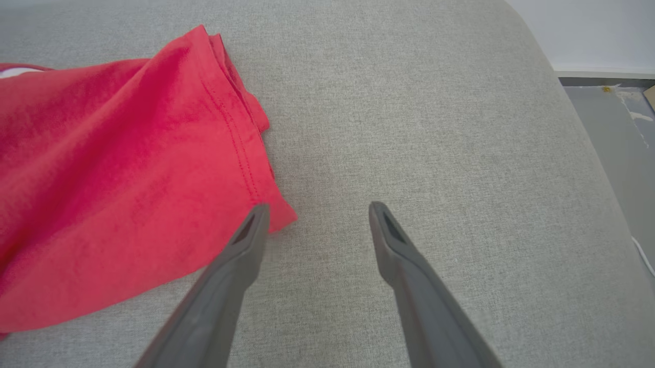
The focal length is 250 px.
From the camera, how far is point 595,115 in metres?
0.65

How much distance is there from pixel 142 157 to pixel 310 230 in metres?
0.14

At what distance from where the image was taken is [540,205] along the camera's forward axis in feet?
0.67

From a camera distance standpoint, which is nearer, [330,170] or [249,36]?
[330,170]

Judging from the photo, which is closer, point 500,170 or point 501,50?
point 500,170

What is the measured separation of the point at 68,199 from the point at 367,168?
212 millimetres

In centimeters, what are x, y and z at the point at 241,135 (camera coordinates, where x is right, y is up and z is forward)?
(-6.5, 5.2, 18.7)

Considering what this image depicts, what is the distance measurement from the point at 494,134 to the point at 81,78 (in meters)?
0.33

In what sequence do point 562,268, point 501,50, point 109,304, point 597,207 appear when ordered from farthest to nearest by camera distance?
point 501,50 > point 597,207 > point 562,268 > point 109,304

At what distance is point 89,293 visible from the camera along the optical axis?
0.497 feet

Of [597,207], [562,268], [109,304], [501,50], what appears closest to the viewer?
[109,304]

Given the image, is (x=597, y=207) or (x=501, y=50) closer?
(x=597, y=207)

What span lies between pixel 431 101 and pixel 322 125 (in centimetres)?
10.3

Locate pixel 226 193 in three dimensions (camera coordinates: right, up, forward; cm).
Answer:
(-7.1, 0.8, 17.5)

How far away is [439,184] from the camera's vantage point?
0.20 m

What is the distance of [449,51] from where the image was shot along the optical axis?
24.9cm

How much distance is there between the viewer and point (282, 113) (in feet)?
0.67

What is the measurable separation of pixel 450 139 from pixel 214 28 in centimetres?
24.3

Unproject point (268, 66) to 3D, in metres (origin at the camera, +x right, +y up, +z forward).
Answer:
(-0.052, 0.122, 0.220)

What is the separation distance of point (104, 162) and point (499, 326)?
306 millimetres

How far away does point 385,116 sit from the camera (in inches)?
8.35

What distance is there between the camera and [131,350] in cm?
15.1

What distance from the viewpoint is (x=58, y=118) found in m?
0.17
